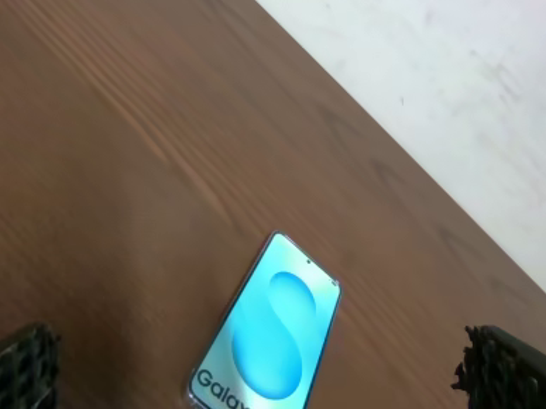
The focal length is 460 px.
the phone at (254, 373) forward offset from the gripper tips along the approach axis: 115 millimetres
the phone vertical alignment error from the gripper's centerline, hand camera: Down: 134 millimetres
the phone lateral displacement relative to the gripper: Left: 3 millimetres
